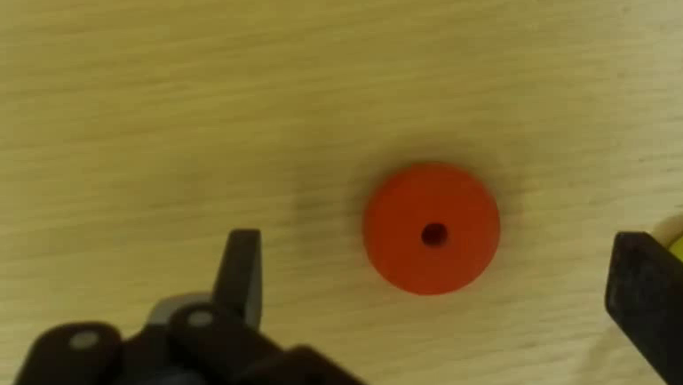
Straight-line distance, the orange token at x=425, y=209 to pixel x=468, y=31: 4.7cm.
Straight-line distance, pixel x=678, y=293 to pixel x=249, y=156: 10.4cm.
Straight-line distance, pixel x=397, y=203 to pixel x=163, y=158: 6.3cm.
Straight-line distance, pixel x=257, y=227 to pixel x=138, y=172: 3.5cm.
